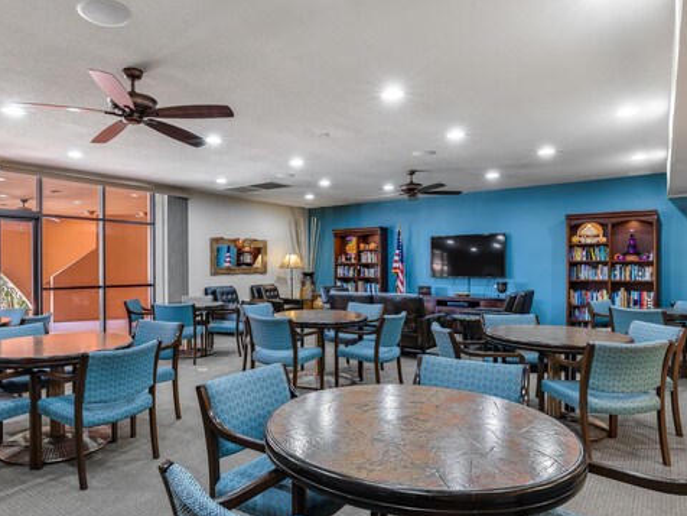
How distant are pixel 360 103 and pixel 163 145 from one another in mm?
2562

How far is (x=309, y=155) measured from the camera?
6163 millimetres

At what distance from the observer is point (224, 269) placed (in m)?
9.21

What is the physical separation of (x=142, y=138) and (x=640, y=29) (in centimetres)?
454

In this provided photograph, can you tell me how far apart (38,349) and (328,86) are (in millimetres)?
2942

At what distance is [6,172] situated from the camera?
19.8 ft

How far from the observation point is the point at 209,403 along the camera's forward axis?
5.95ft

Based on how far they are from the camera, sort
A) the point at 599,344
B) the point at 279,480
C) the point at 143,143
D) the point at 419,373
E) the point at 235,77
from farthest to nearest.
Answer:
the point at 143,143 → the point at 235,77 → the point at 599,344 → the point at 419,373 → the point at 279,480

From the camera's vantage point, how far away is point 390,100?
4.22 m

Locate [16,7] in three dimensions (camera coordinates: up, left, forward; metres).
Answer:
(1.41, 1.85, 2.50)

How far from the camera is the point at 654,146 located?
6.06 m

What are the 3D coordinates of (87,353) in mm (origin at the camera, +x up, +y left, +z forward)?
(-563, 1516, 2596)

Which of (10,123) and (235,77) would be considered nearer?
(235,77)

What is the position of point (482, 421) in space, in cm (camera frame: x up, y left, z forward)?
(-59, -50, 173)

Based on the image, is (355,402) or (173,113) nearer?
(355,402)

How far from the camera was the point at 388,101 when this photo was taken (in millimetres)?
4256

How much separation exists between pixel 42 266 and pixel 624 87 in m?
7.31

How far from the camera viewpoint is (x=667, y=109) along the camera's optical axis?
4622 mm

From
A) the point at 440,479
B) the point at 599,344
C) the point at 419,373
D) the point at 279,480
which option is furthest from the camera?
the point at 599,344

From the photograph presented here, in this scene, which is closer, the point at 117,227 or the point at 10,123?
the point at 10,123

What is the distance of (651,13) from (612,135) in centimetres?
283

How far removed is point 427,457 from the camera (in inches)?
54.6

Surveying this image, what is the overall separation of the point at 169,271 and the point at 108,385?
5688 millimetres
